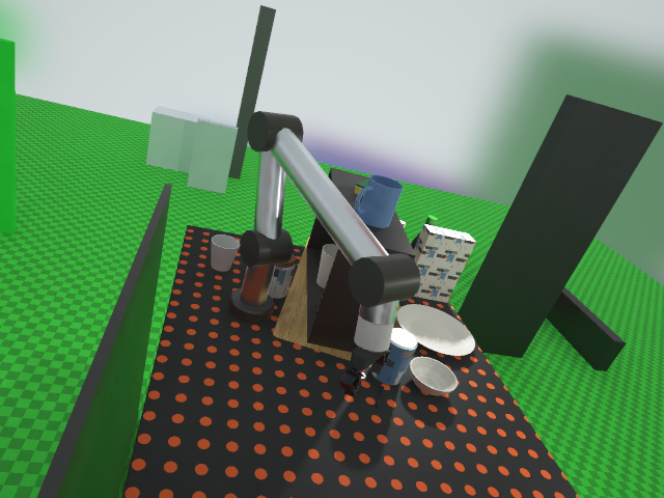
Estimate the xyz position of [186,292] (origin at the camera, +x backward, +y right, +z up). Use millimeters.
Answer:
(-1145, -359, -106)

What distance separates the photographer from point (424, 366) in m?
1.136

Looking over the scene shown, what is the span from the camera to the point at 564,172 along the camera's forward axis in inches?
99.14

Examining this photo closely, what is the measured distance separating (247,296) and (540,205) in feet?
6.565

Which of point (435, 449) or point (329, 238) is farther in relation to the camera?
point (329, 238)

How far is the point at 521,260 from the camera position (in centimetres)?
274.5

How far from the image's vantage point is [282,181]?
1.027 meters

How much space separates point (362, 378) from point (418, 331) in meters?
0.308

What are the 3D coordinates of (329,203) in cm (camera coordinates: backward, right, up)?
(-87.5, -0.6, 8.3)

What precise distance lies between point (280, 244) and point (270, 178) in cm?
14.8

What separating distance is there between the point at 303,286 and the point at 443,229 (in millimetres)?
450

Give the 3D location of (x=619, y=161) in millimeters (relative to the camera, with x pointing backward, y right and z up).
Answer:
(-2539, 1474, 451)

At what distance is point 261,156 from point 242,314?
369 millimetres

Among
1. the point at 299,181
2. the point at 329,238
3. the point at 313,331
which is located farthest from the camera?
the point at 329,238

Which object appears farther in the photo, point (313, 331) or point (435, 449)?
point (313, 331)

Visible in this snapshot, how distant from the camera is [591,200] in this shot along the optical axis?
262.8cm

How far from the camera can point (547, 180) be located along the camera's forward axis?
252.1 cm

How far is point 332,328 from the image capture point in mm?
1096

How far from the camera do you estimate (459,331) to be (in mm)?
1342

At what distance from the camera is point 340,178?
136.1 cm

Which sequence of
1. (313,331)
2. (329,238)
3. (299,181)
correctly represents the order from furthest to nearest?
(329,238) → (313,331) → (299,181)

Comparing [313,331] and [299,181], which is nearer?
[299,181]

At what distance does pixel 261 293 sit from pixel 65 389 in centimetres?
126.1
